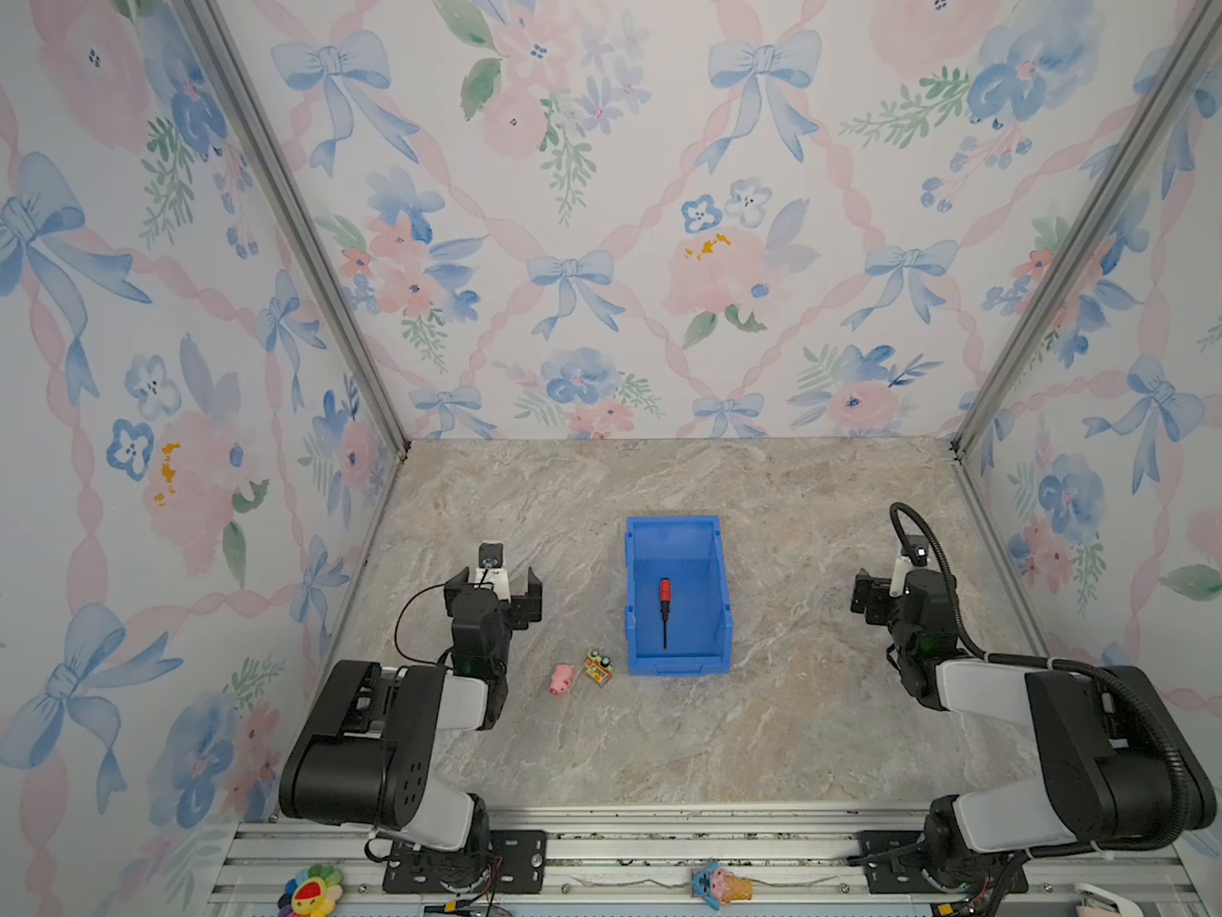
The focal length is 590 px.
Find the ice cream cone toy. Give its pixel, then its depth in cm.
(717, 886), 71.2 cm
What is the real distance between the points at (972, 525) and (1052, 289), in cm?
41.8
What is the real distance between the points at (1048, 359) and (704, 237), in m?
0.63
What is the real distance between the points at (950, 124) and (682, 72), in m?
0.38
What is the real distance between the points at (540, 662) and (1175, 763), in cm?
75.0
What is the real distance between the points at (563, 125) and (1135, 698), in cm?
91.0
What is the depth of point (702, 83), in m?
0.78
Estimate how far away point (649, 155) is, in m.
0.84
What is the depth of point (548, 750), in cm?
84.5
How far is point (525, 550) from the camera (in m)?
1.06
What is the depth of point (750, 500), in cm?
113.3
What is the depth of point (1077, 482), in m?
0.94
